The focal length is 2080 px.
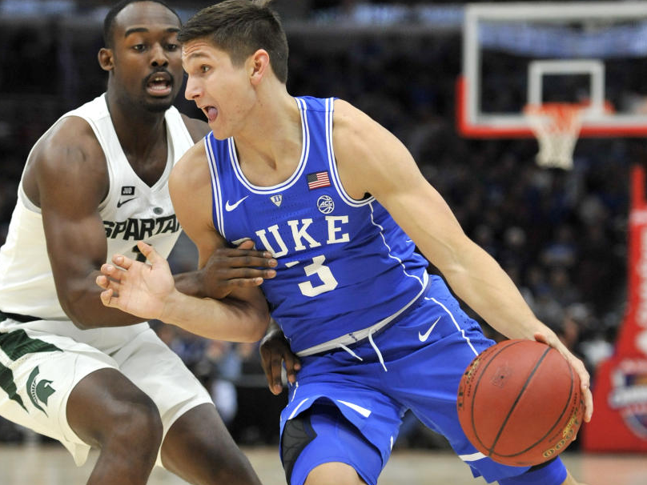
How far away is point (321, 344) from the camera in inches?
281

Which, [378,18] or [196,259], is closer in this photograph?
[196,259]

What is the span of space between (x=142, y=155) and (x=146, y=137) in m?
0.07

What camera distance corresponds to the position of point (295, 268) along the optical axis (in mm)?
6995

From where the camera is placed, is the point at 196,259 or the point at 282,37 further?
the point at 196,259

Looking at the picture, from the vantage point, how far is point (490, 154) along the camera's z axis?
36.6 m

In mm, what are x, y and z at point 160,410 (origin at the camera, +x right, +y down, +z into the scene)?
(-601, 619, 7686)

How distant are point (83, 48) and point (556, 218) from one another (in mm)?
11477

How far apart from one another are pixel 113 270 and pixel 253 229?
598mm

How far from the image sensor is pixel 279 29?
23.1ft

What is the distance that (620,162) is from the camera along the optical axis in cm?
3488

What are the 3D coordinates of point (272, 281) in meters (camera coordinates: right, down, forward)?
(-0.17, 0.13, 7.09)

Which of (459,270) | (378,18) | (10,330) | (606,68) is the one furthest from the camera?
(378,18)

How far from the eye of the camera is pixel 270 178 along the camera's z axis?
22.7 ft

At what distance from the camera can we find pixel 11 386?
7694 millimetres

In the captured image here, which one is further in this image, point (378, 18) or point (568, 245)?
point (378, 18)

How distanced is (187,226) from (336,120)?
2.23 feet

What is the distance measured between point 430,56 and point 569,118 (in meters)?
17.1

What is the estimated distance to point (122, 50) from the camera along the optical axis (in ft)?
25.6

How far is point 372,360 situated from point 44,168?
136cm

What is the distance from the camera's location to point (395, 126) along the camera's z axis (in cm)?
3764

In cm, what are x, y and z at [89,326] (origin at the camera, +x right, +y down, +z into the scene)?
(-82, 30, 729)

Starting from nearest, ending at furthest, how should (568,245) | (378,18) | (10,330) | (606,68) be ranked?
1. (10,330)
2. (606,68)
3. (568,245)
4. (378,18)
